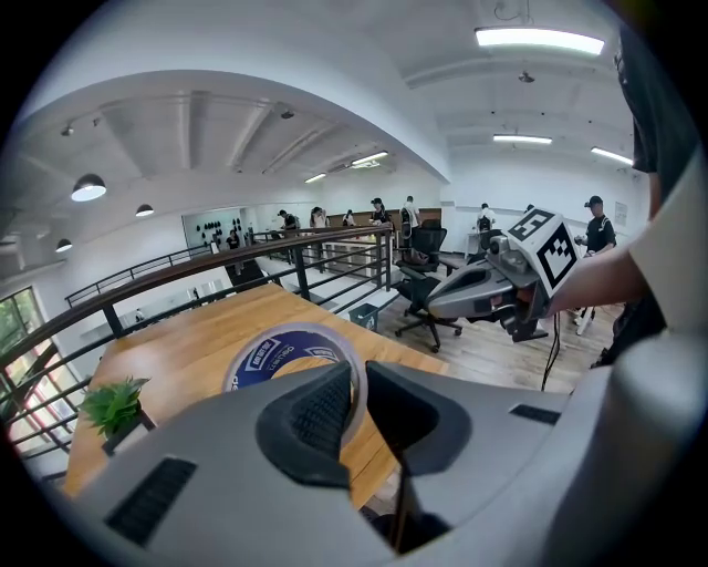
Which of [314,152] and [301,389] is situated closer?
[301,389]

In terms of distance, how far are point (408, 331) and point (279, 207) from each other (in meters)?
6.415

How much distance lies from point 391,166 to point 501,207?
11.172ft

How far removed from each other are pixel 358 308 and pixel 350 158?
5.039 meters

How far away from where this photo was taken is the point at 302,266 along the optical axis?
1230 millimetres

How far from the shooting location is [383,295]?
7.276 ft

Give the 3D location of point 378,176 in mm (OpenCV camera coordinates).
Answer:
(763, -3450, 4951)

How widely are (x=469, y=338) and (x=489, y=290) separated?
5.636ft

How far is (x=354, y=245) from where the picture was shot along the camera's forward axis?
2.738 meters

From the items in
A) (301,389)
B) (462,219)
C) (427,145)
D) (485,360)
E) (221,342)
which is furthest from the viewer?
(462,219)

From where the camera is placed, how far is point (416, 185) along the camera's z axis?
4.421 meters

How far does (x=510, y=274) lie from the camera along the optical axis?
15.4 cm

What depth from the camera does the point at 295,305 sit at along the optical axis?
0.700 m

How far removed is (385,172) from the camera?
4779mm

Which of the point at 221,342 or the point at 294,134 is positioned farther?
the point at 294,134

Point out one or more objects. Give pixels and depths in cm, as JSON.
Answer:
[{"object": "tape", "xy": [267, 356], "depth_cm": 11.7}]

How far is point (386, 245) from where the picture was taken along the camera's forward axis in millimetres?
2040

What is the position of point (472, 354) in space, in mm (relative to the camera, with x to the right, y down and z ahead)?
(1054, 664, 1251)
